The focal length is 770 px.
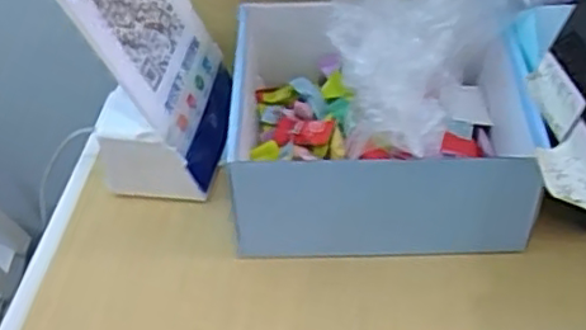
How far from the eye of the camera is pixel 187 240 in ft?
1.627

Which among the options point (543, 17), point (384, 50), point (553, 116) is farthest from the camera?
point (543, 17)

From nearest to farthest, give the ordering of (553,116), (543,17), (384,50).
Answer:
(553,116) → (384,50) → (543,17)

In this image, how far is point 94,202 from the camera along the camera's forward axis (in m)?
0.515

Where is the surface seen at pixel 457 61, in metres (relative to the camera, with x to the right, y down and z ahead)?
(0.109, -0.068, 0.505)

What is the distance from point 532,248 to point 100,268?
0.880ft

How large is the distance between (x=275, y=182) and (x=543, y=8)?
20.2 cm

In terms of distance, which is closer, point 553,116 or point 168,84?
point 553,116

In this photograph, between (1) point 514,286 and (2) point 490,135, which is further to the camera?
(2) point 490,135

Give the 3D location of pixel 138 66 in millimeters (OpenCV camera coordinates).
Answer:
(-92, -59, 474)

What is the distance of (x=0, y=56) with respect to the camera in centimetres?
77.6

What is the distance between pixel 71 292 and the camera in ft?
1.517

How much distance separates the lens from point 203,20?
57.7 centimetres

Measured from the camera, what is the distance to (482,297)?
45.2 centimetres

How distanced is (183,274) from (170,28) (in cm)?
15.9

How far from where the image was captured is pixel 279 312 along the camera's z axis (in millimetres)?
453

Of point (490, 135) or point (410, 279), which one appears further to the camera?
point (490, 135)

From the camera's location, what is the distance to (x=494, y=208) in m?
0.437

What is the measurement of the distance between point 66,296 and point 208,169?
0.398 ft

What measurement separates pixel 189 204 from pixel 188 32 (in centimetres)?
11.6

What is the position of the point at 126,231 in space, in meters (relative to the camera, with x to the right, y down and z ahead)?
(-0.107, 0.044, 0.503)

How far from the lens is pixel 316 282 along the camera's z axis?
18.40 inches
